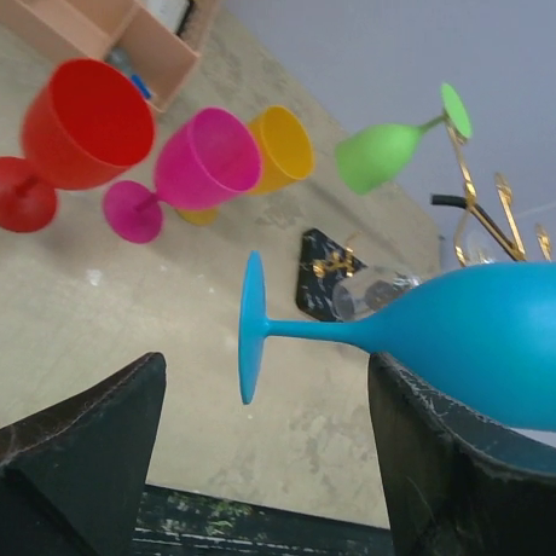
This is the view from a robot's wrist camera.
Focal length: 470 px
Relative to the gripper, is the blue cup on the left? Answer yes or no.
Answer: No.
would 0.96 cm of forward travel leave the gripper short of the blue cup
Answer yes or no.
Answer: Yes.
